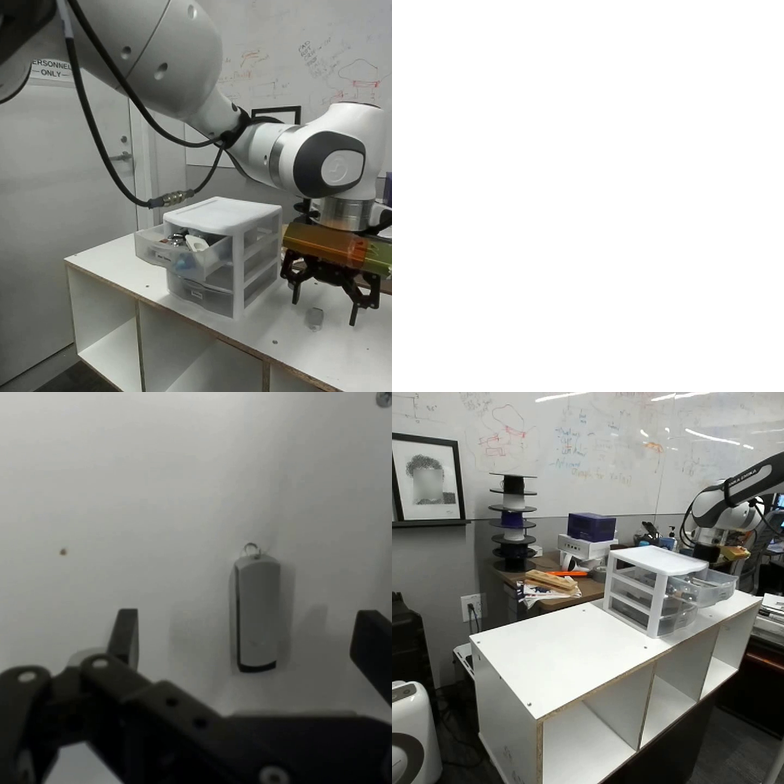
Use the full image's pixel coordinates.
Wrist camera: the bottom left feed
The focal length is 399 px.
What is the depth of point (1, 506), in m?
0.152
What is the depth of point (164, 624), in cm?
17.6
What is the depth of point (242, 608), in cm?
16.9
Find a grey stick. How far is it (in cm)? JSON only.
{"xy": [258, 612], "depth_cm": 17.0}
